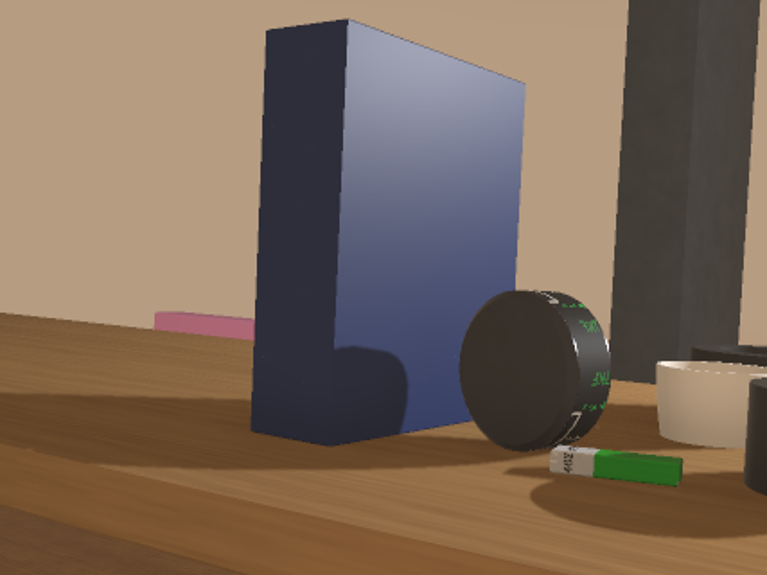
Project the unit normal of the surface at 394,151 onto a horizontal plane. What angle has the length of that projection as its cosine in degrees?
approx. 0°
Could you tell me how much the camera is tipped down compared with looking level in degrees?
approx. 1°
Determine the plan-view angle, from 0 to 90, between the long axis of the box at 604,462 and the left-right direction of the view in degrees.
approx. 23°
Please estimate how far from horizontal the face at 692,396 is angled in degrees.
approx. 86°
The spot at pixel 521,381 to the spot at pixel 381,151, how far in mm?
approx. 142 mm
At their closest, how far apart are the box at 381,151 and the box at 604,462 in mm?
approx. 106 mm
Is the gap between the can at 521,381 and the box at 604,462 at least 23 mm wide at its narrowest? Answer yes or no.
no
